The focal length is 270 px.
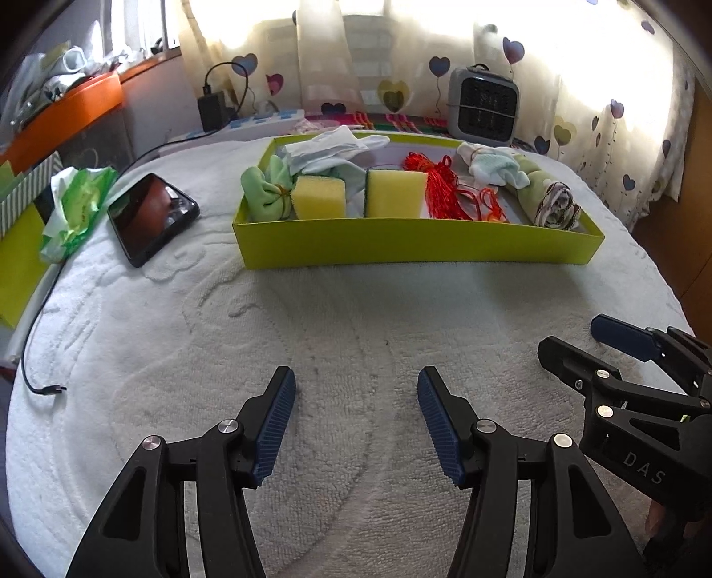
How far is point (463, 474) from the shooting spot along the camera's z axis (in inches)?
2.40

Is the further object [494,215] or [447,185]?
[447,185]

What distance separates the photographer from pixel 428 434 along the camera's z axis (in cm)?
10.9

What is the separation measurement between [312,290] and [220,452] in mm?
107

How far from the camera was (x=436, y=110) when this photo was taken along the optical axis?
43.3 centimetres

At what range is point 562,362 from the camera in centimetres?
10.6

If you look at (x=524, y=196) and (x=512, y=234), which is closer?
(x=512, y=234)

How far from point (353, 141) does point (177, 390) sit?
7.61 inches

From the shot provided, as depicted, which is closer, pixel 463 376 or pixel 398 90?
pixel 463 376

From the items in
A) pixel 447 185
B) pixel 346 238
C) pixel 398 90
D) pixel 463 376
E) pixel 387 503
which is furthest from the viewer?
pixel 398 90

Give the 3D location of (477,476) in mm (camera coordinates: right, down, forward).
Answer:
(34, 49, 60)

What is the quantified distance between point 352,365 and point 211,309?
89 millimetres

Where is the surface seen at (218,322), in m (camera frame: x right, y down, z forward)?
(-0.077, 0.011, 0.142)

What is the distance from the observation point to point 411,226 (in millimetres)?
142

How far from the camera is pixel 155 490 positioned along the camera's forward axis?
0.141 ft

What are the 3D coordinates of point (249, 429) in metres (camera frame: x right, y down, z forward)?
(-0.033, 0.040, 0.075)

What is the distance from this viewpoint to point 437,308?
150 mm

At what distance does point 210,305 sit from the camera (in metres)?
0.149

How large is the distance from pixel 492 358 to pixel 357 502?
9.8 centimetres

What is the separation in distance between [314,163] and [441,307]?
0.400 feet

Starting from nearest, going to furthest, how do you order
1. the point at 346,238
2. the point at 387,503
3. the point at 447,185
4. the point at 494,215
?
the point at 387,503 → the point at 346,238 → the point at 494,215 → the point at 447,185

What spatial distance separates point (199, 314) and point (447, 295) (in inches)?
5.81

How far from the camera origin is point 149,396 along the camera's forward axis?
110mm
